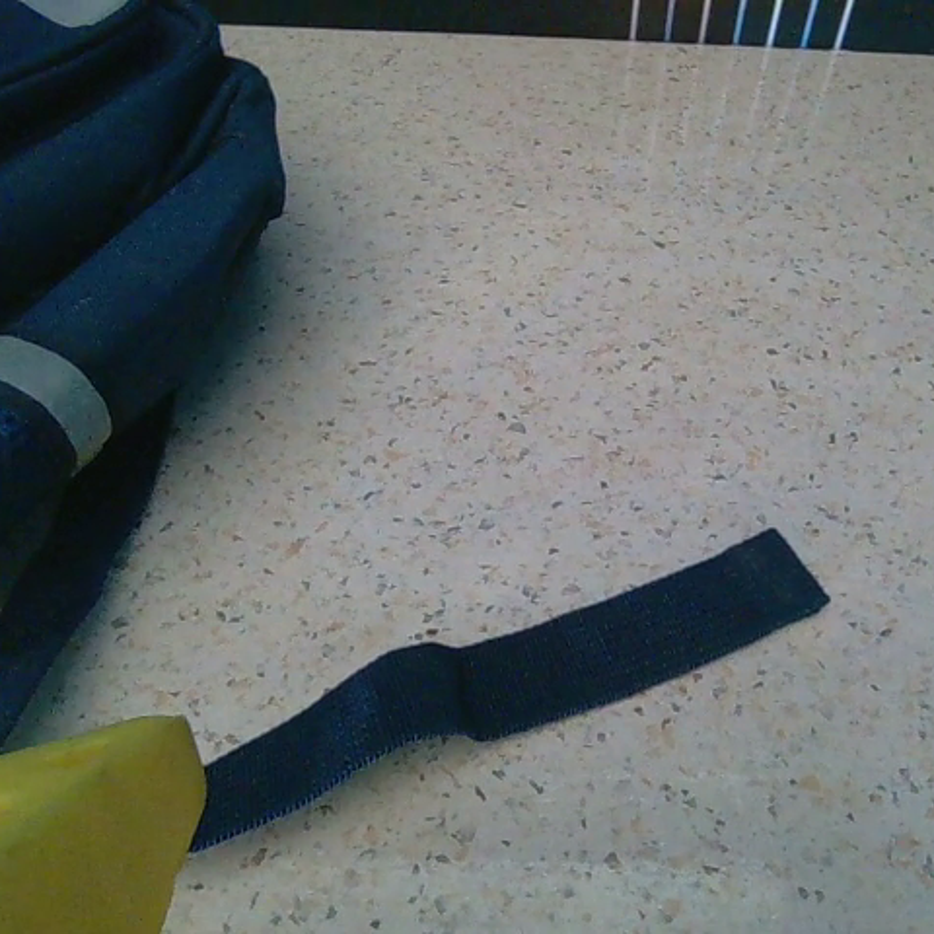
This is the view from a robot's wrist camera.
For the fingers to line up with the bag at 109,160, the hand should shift 0.121 meters left.
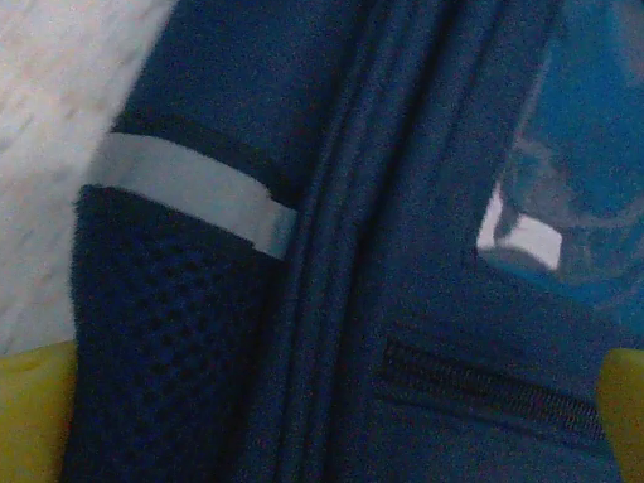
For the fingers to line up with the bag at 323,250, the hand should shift 0.007 meters left.
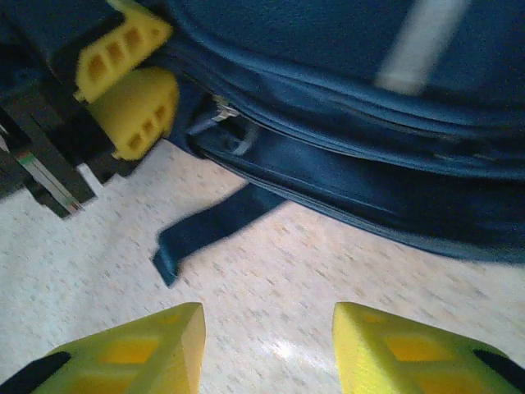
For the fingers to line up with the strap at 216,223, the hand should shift 0.033 meters left.
